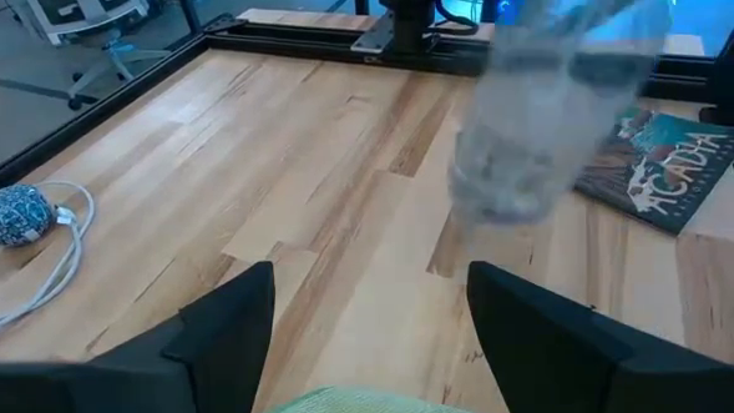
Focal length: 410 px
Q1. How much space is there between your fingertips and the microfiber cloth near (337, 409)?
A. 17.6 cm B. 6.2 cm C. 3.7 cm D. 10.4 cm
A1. A.

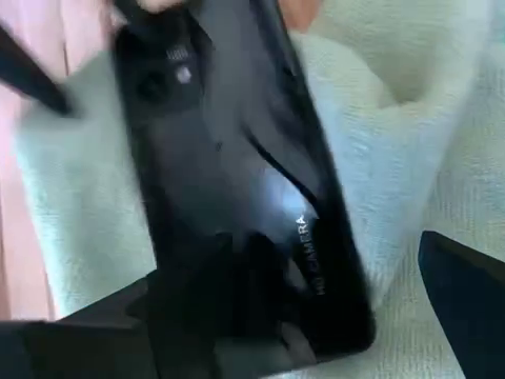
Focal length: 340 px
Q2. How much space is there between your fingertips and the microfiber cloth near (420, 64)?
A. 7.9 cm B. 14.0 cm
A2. A.

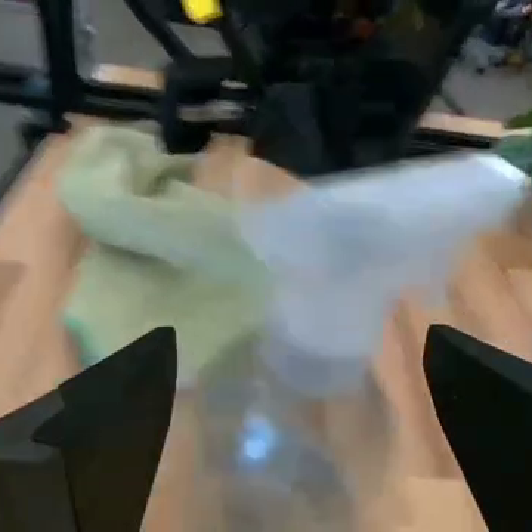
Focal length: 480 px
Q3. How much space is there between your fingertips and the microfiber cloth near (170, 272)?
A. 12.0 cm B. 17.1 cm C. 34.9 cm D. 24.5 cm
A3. C.

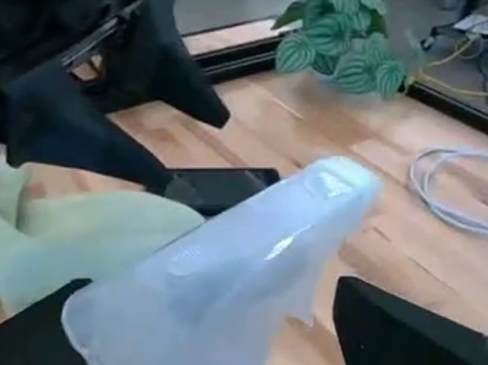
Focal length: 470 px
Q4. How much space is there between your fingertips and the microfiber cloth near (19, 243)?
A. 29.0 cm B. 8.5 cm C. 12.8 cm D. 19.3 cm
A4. A.

